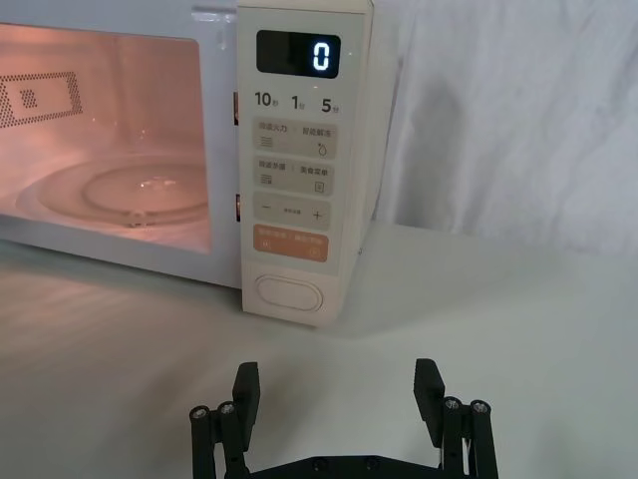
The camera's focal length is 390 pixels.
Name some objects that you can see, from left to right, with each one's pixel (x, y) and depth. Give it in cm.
- glass turntable plate: [131, 191], 46.0 cm
- white microwave oven: [242, 144], 27.1 cm
- white curtain: [515, 120], 54.0 cm

